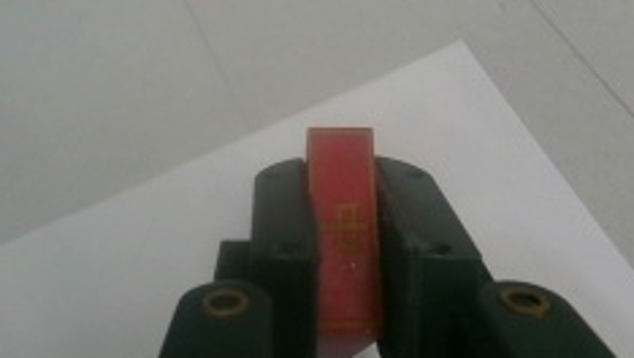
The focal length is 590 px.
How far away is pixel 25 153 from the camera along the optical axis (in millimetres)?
169

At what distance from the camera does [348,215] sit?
0.096 m

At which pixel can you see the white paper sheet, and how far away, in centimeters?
[161, 245], 15.3 centimeters

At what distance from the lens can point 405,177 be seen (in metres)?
0.100

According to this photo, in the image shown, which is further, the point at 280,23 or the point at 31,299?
the point at 280,23

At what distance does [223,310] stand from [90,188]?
0.350ft

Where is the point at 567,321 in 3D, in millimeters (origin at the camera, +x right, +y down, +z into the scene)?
(29, 16, 70)

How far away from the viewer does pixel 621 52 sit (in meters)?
0.166

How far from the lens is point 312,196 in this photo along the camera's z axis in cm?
9.7

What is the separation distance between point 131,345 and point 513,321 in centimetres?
10.3

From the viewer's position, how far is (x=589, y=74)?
16.4 centimetres

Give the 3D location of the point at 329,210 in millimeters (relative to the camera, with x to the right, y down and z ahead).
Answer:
(2, 5, 97)

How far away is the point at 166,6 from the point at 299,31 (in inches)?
1.80

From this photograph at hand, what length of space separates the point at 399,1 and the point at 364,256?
0.111 meters

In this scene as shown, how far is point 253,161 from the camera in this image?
0.160 m

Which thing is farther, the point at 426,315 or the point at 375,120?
the point at 375,120

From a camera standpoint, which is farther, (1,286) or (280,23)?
(280,23)

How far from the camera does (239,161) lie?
16.1 centimetres
